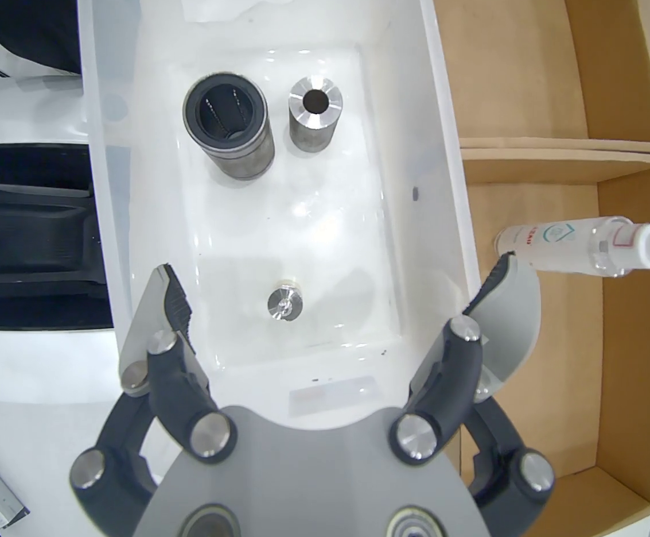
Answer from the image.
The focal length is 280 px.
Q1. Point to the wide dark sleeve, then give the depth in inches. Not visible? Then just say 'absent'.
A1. [230, 123], 8 in

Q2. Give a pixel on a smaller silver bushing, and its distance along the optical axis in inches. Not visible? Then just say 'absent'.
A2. [315, 114], 8 in

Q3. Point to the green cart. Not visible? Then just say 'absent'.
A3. absent

